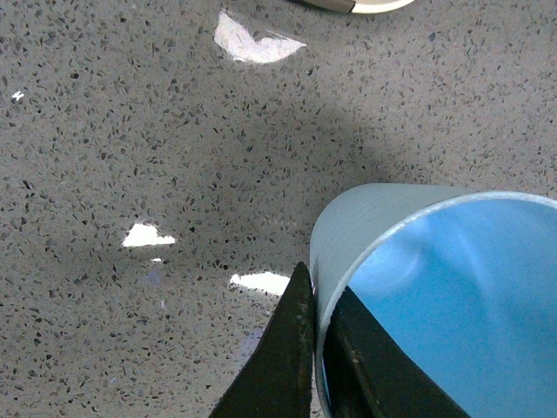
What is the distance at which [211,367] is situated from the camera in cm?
15.6

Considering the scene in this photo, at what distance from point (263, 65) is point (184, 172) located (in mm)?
56

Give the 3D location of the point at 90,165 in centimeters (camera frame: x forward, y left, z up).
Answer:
(13.6, 7.3, 1.9)

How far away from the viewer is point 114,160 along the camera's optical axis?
0.450 ft

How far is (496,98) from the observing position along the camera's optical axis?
0.575 ft

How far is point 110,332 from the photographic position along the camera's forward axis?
0.144m

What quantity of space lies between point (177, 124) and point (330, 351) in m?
0.107

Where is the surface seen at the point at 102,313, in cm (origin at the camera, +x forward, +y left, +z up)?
(14.3, 7.3, -4.1)

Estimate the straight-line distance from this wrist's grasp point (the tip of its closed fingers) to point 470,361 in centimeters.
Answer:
6.7

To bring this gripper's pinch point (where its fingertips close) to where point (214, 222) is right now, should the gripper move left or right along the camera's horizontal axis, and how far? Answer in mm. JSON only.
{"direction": "left", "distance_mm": 37}

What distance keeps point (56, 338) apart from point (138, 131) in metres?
0.090

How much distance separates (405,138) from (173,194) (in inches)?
4.33

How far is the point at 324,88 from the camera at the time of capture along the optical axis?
154 millimetres

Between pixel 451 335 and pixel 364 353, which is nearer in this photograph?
pixel 364 353

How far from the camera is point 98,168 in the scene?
136mm

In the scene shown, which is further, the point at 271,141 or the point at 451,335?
the point at 271,141

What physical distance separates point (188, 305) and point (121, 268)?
3.2cm

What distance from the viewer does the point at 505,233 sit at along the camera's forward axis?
11.1 centimetres

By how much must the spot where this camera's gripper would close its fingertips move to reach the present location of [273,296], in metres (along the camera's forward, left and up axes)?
(0.058, 0.012, -0.019)

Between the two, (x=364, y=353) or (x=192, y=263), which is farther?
(x=192, y=263)

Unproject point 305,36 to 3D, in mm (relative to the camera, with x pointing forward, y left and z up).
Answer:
(149, -12, 77)

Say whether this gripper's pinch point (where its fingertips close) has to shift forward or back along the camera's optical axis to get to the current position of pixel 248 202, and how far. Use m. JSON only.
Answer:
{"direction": "forward", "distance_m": 0.050}

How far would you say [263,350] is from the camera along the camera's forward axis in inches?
2.66

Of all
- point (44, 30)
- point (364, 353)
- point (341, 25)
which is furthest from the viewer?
point (341, 25)

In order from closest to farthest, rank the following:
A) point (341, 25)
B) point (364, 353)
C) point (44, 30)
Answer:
point (364, 353) < point (44, 30) < point (341, 25)

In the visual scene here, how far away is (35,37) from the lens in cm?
12.7

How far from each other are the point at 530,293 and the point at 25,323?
0.183m
